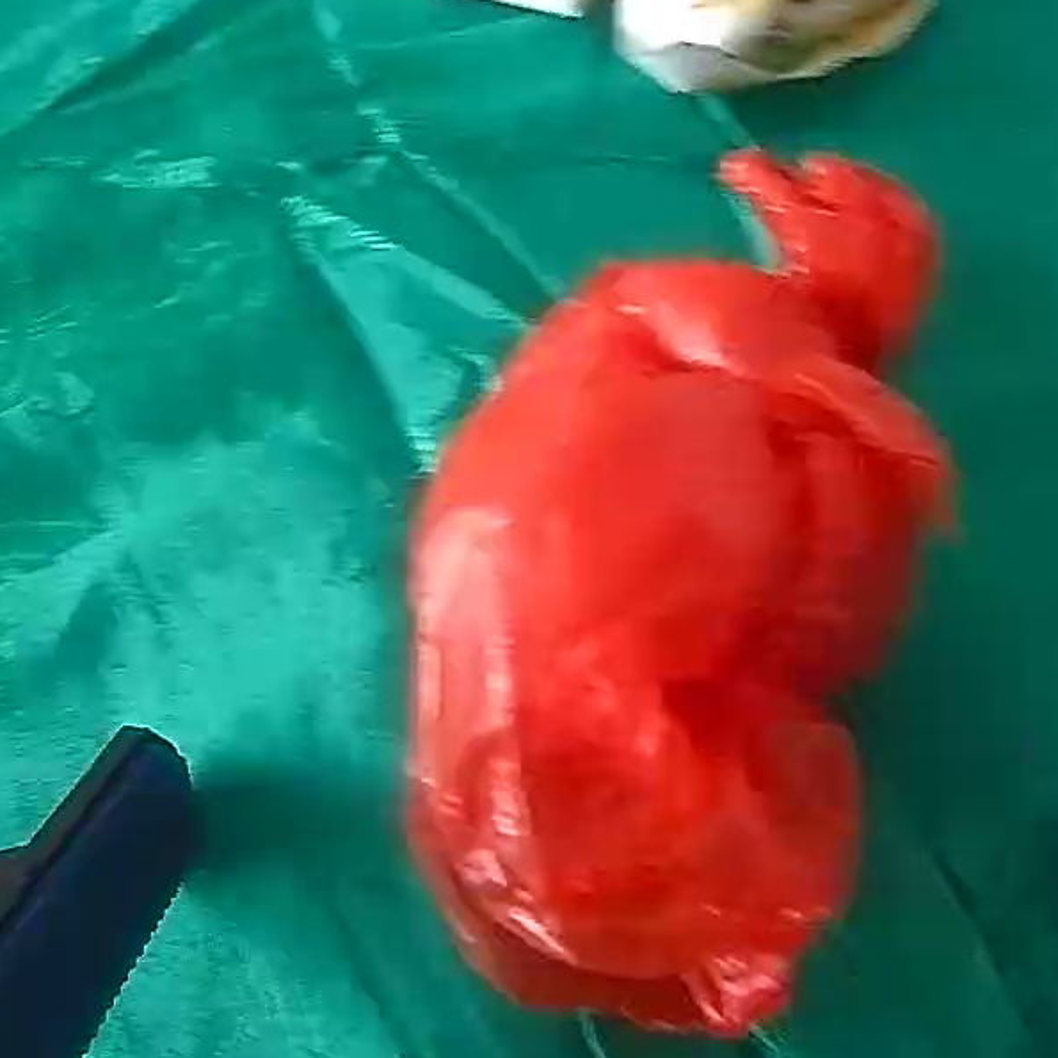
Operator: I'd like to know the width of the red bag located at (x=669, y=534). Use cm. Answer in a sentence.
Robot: From the image, the width of the red bag located at (x=669, y=534) is estimated at 5 cm.
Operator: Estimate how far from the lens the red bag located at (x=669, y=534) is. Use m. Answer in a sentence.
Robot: The red bag located at (x=669, y=534) lies at roughly 0.09 m from the camera.
